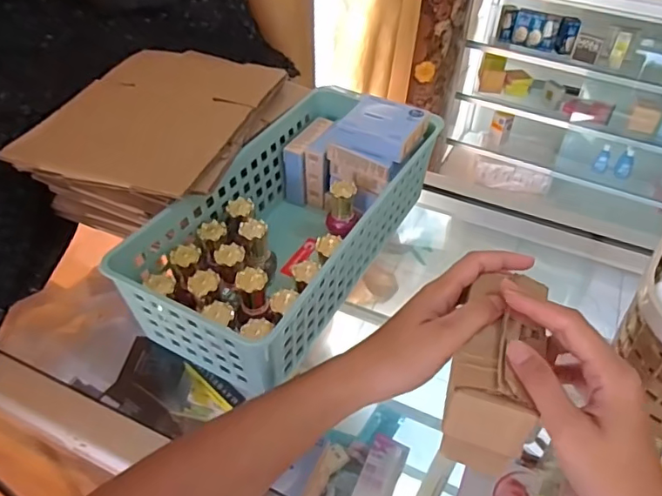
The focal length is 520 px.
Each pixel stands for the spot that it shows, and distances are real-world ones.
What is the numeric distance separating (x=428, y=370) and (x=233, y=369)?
0.136 metres

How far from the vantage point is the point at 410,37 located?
48.45 inches

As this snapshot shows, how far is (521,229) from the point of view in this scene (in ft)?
5.747

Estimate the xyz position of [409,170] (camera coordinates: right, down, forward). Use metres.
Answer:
(0.069, -0.067, 0.453)

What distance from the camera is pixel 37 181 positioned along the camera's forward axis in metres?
0.473

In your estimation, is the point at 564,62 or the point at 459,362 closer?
the point at 459,362

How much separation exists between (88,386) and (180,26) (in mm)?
441

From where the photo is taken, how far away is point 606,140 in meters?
1.669

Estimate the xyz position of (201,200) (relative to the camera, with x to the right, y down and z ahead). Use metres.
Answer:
(-0.101, -0.037, 0.417)

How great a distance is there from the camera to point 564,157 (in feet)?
5.797

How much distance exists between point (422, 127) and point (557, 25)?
1362 mm

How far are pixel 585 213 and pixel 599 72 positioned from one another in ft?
1.615

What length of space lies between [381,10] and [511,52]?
88.3 cm

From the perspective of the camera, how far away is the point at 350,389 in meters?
0.319

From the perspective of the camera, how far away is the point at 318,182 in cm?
49.8

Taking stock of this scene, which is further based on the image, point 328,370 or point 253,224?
point 253,224

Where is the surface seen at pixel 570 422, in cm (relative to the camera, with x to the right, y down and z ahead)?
(12.8, 9.3, 27.4)

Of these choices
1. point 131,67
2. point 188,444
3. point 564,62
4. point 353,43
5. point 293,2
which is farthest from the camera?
point 564,62

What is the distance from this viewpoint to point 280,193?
520 mm

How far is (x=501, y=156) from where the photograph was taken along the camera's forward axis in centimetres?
189.6

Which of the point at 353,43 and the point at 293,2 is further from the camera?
the point at 353,43

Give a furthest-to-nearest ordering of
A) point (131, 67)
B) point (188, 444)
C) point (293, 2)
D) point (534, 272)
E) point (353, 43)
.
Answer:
point (534, 272) → point (353, 43) → point (293, 2) → point (131, 67) → point (188, 444)

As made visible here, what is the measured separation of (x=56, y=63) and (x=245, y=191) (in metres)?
0.270
